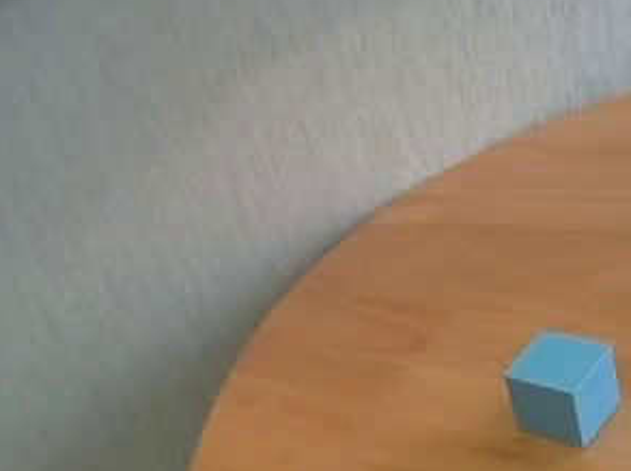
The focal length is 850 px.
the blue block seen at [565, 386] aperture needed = 48 millimetres
